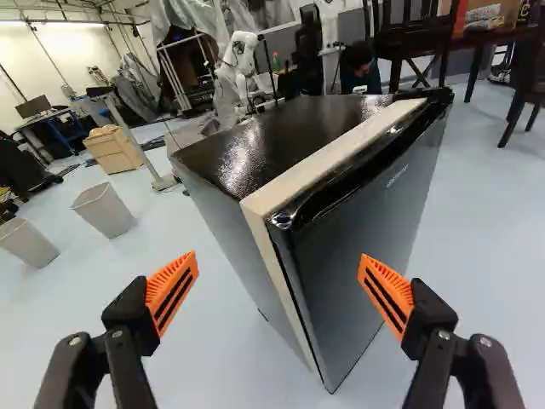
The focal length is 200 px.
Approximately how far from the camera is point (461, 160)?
157.6 centimetres

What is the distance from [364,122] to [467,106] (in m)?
3.013

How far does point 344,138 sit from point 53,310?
2.022 m

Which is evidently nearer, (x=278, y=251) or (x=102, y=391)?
(x=278, y=251)

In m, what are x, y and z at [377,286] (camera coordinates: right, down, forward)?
(0.072, 0.056, 0.152)

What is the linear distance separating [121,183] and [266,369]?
323.7cm

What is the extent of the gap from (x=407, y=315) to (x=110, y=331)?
159 mm

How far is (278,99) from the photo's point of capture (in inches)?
92.84

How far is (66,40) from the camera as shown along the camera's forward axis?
5198mm

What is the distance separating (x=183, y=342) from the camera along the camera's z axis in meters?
0.959

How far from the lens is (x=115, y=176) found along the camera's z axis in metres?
3.210

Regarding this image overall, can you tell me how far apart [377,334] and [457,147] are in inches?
70.21

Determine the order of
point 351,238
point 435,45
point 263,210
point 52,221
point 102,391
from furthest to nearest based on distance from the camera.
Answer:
point 52,221, point 435,45, point 102,391, point 351,238, point 263,210

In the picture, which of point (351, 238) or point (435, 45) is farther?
point (435, 45)

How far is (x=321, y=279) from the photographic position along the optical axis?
300 mm

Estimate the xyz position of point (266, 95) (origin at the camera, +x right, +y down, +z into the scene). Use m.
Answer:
(-0.163, -1.376, 2.382)

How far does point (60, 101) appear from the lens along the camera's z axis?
5.348 metres

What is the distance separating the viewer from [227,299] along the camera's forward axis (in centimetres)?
108.3

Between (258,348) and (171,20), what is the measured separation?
5389mm

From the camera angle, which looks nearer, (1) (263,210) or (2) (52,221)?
(1) (263,210)

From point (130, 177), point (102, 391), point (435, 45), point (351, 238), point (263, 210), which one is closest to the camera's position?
point (263, 210)

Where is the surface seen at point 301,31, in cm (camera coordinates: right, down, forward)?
(21.0, -188.0, 209.5)

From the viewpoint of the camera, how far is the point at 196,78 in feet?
16.231
